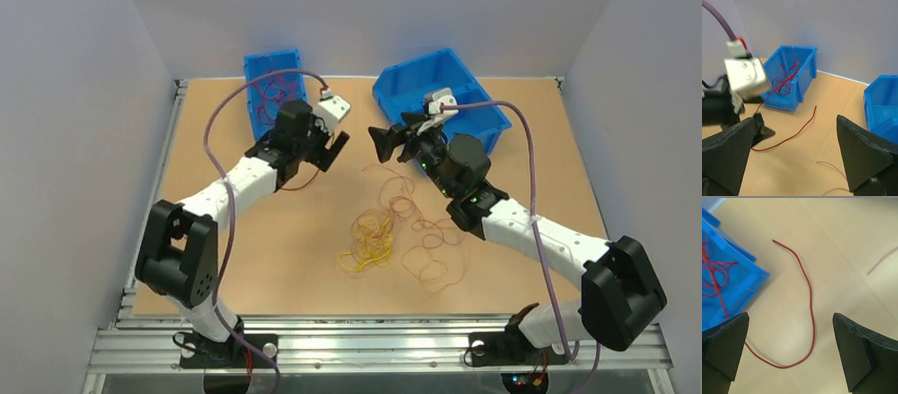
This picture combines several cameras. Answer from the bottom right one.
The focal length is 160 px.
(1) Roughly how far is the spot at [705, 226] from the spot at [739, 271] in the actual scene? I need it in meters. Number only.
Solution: 0.117
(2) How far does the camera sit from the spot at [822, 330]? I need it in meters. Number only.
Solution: 0.278
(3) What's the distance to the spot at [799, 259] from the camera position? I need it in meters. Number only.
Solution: 0.301
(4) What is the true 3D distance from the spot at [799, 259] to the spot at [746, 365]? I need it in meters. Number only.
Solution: 0.231
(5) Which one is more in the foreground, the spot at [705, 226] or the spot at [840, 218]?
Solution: spot at [705, 226]
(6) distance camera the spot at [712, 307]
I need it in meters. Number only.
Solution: 0.321
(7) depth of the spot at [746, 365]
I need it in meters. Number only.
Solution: 0.310
